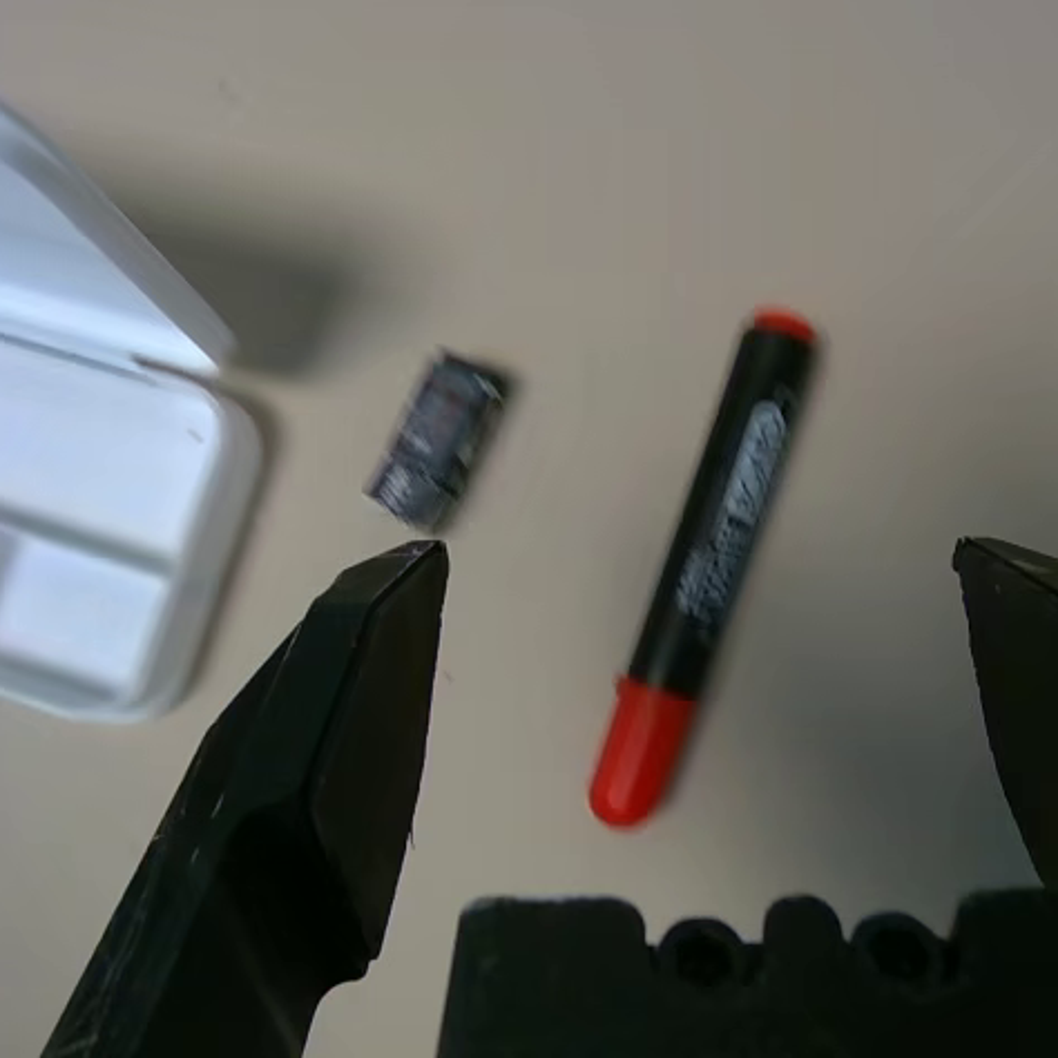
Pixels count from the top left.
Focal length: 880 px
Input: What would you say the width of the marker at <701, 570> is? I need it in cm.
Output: 1.9 cm
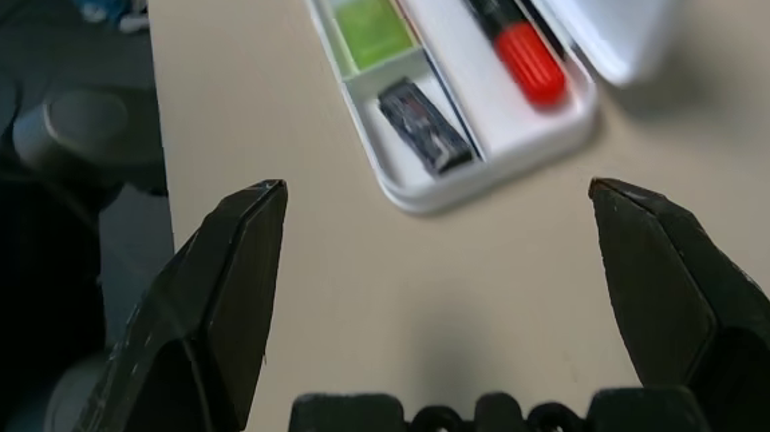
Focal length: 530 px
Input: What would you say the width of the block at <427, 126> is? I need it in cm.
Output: 1.7 cm
